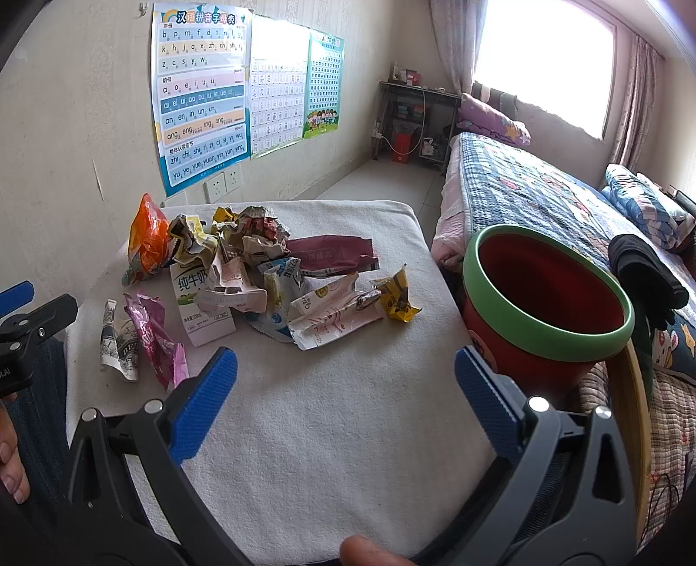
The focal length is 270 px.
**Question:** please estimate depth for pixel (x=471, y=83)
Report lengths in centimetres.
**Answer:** 173.7 centimetres.

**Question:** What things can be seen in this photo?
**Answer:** Crumpled wrappers and an empty-looking carton on a covered table, a bin, a bed, wall posters, a window with curtains, a small shelf and parts of grippers.

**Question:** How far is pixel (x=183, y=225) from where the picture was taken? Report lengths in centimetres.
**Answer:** 25.2 centimetres.

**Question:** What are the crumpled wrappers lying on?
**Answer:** A table with a pale cloth

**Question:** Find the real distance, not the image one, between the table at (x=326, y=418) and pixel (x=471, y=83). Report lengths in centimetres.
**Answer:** 262.1 centimetres.

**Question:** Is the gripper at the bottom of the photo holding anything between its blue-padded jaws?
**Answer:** No, it isn't holding anything

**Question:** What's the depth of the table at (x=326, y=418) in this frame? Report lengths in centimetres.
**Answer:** 20.8 centimetres.

